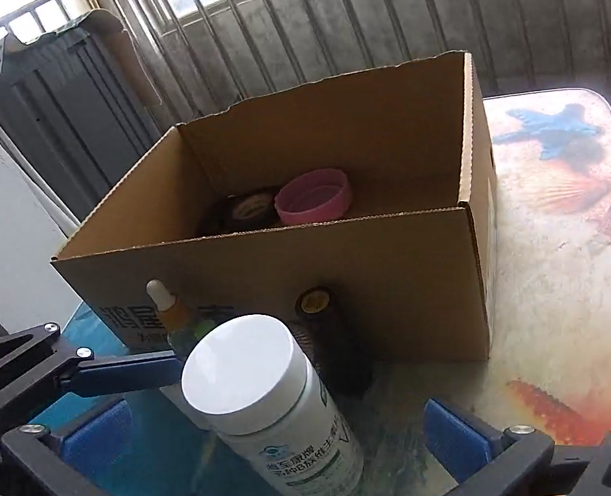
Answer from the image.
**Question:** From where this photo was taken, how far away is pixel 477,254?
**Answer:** 20.1 cm

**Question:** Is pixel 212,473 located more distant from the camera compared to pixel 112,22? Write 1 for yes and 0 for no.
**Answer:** 0

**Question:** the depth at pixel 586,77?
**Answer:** 129.6 cm

